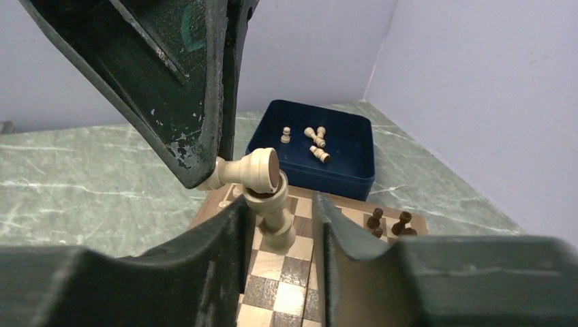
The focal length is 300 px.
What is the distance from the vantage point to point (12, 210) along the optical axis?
35.1 centimetres

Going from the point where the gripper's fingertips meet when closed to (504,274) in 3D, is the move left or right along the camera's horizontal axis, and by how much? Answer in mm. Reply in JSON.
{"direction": "right", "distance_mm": 28}

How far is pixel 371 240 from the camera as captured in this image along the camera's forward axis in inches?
3.26

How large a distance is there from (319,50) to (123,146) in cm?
41.7

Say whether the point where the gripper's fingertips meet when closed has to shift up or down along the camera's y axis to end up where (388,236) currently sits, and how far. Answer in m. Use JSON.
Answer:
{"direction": "down", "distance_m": 0.073}

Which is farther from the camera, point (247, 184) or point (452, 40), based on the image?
point (452, 40)

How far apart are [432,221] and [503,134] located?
18.5 centimetres

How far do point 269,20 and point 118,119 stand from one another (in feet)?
1.066

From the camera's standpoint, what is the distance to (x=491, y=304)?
2.9cm

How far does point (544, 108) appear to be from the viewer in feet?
1.339

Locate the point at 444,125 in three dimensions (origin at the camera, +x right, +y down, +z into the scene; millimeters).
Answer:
(283, -69, 556)

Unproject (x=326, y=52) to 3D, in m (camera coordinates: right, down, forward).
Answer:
(0.070, -0.234, 0.632)

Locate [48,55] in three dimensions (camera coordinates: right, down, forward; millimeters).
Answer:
(-372, -162, 443)

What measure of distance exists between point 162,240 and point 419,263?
14.43 inches

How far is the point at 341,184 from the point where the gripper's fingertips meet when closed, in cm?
26.3

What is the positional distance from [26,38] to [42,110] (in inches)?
4.46

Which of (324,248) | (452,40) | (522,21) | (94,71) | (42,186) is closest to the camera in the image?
(324,248)

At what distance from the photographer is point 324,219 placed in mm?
101

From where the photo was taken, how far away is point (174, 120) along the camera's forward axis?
0.105 m

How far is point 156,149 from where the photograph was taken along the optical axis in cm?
10.5

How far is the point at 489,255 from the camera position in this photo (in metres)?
0.033

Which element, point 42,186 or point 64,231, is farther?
point 42,186

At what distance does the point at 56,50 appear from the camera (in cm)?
44.2

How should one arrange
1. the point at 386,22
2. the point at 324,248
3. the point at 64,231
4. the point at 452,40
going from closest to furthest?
the point at 324,248 → the point at 64,231 → the point at 452,40 → the point at 386,22

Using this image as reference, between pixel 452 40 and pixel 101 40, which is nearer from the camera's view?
pixel 101 40

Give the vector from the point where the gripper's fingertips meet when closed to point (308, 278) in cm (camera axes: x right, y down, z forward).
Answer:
(2.0, 10.2, 15.7)

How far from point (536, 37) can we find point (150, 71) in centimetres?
51.1
